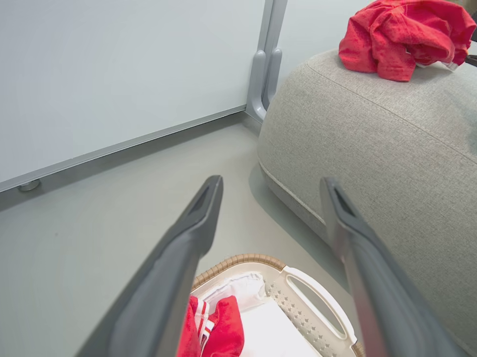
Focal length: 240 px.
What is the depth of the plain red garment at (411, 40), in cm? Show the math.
True span ≈ 17.1 cm
Edge pixels: (341, 40), (470, 40)
Span in the image = 470 − 341 = 129 px
Depth = focal length × true span ÷ span in the image = 240 × 17.1 ÷ 129 = 31.8 cm
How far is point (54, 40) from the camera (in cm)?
34.4
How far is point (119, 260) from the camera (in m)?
0.426
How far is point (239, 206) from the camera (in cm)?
56.6
